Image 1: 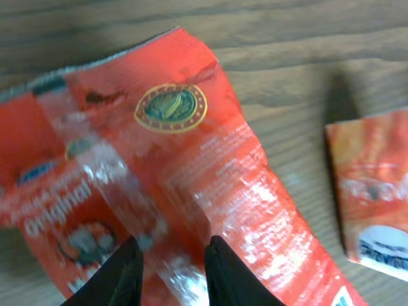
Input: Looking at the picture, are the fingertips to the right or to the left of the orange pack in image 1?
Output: left
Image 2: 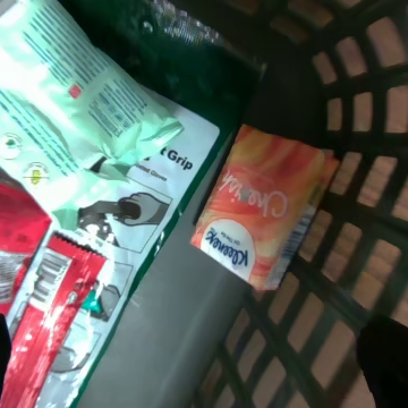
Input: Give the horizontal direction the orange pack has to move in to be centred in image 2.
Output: left
